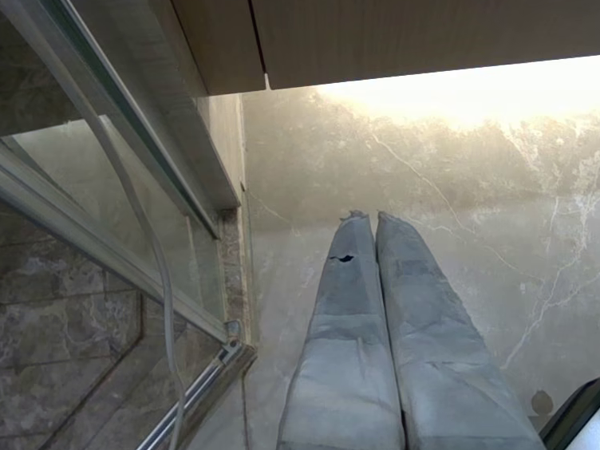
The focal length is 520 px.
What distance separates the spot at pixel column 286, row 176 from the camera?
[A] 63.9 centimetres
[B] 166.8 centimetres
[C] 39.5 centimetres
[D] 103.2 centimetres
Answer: [A]
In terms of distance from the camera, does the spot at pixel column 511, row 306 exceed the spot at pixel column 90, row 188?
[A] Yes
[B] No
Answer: [A]
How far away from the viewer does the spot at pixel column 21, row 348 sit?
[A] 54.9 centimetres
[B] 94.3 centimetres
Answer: [A]
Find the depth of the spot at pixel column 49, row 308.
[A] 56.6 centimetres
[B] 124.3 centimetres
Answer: [A]
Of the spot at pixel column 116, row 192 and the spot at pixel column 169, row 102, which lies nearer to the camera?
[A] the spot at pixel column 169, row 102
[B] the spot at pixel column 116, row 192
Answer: [B]
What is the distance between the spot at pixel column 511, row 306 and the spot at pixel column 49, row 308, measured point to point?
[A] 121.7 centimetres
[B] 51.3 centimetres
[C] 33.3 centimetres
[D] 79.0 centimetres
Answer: [B]
